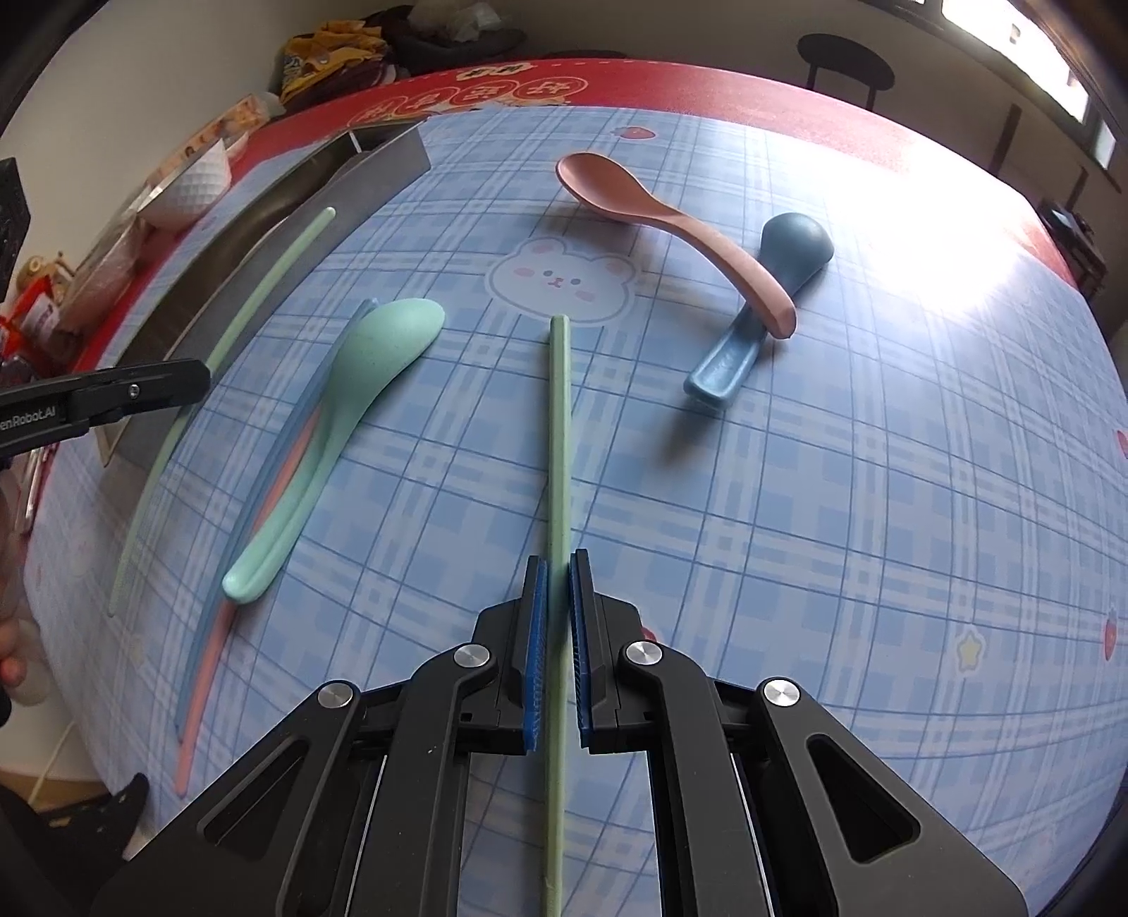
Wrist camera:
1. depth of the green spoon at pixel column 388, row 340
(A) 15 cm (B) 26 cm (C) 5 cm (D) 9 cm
A
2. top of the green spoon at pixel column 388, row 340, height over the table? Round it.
2 cm
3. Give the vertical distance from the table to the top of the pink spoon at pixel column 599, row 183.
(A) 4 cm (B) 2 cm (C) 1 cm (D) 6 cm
B
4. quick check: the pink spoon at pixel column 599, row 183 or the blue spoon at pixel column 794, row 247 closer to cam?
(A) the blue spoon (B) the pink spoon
A
